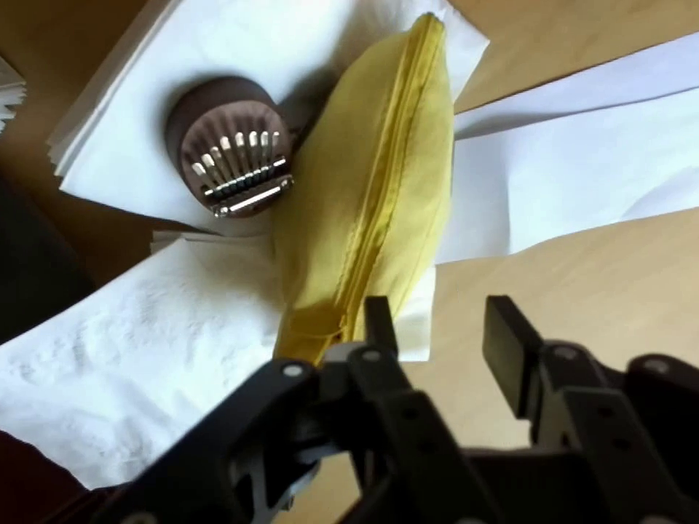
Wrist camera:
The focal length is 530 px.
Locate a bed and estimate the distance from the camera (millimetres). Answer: The camera can't see the bed from here.
